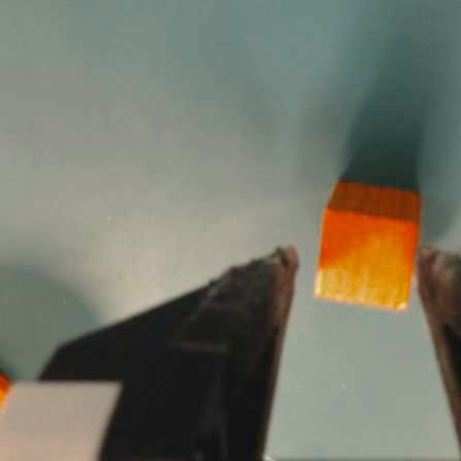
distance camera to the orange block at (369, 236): 14.5 centimetres
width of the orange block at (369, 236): 2.1 centimetres
